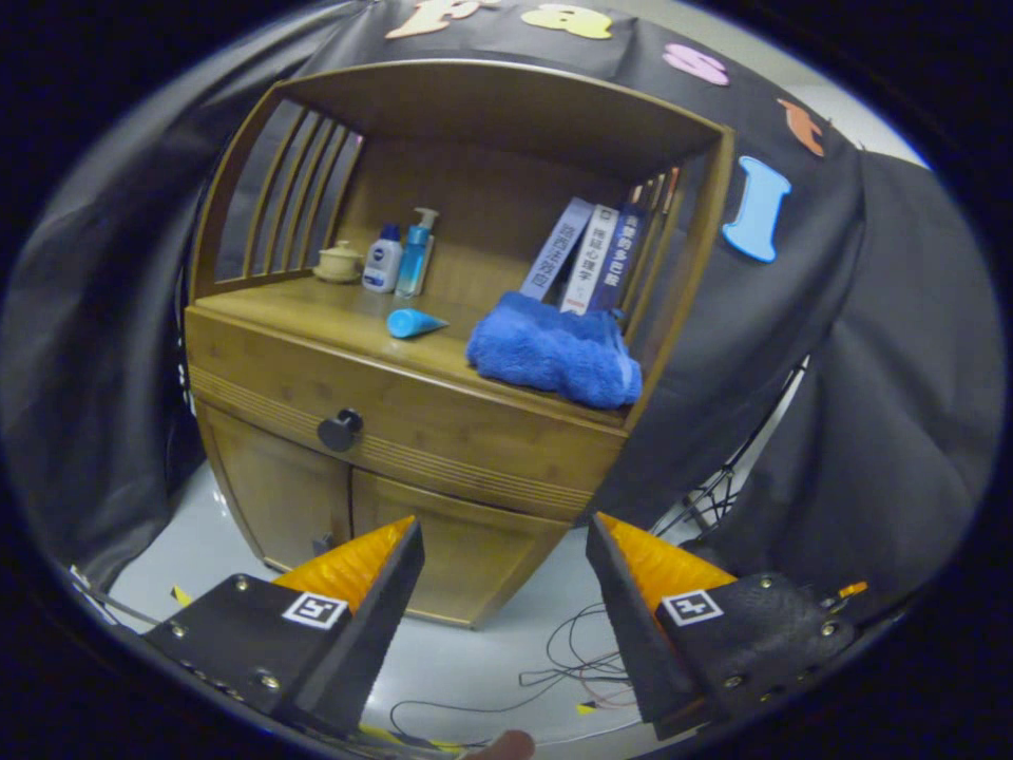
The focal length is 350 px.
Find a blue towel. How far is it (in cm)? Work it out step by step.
Pixel: (546, 349)
Edge pixels: (477, 325), (640, 370)
Apparent size = √((640 - 477)² + (370 - 325)²) = 169 px
True size ≈ 16.4 cm
Depth = focal length × true size / apparent size = 350 × 16.4 / 169 = 34.0 cm
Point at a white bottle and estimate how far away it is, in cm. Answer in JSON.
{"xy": [386, 251], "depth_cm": 51.2}
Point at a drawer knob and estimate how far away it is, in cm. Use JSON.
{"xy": [339, 429], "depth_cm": 30.0}
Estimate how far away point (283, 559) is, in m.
0.528
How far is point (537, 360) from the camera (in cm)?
31.0
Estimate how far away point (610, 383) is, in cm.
30.5
